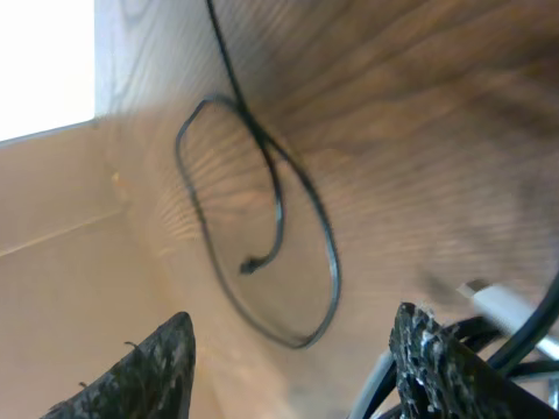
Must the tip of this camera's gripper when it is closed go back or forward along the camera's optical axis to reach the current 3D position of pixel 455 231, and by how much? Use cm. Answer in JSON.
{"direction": "forward", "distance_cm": 6.7}

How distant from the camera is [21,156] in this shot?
80.3 cm

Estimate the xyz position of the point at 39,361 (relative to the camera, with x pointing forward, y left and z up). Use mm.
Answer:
(750, 477, -302)

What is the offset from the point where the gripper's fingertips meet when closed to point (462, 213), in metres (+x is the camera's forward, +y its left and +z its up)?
(0.061, -0.076, 0.033)

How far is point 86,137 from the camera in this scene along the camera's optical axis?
0.86 m

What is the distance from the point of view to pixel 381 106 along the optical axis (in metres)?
0.17

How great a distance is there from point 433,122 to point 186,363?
12.6 centimetres

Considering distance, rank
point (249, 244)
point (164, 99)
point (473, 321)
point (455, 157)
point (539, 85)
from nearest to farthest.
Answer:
point (539, 85)
point (455, 157)
point (473, 321)
point (249, 244)
point (164, 99)

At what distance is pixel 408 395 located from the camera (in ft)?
0.26

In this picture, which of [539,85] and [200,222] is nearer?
[539,85]

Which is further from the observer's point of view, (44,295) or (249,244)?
(44,295)

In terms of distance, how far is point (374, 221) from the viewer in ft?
0.67

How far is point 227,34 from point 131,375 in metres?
0.24

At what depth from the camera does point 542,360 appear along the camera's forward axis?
0.14m

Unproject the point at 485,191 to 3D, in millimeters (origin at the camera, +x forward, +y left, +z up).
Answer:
(144, -79, 7)

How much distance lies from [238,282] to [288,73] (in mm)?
266

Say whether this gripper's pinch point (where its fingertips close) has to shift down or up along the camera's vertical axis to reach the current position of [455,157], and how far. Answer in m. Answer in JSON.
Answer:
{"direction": "up", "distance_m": 0.055}

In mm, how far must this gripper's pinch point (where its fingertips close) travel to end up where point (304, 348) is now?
262

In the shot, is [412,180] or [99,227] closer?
[412,180]

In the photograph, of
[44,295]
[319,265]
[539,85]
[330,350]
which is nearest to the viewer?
[539,85]

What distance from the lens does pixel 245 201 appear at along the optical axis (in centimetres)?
33.0

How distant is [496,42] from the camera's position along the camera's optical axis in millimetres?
122

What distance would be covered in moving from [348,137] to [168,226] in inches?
18.40

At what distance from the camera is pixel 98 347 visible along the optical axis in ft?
2.62

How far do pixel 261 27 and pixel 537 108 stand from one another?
158 millimetres

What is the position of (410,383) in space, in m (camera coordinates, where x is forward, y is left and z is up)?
(0.075, -0.026, -0.035)

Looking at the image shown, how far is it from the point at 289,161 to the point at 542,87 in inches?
6.08
